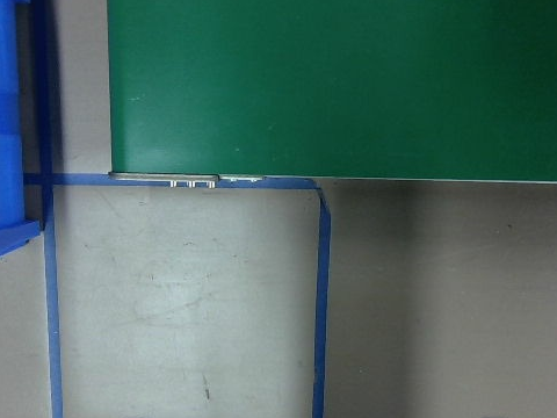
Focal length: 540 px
The depth at the spot at (287, 103) is 15 inches.
Of the spot at (352, 135) and the spot at (16, 252), the one with the larger depth is the spot at (16, 252).
By my estimate, the spot at (84, 38) is 18 inches from the camera.
The 3D distance between the spot at (279, 391) and the spot at (84, 38) comes to 14 inches.
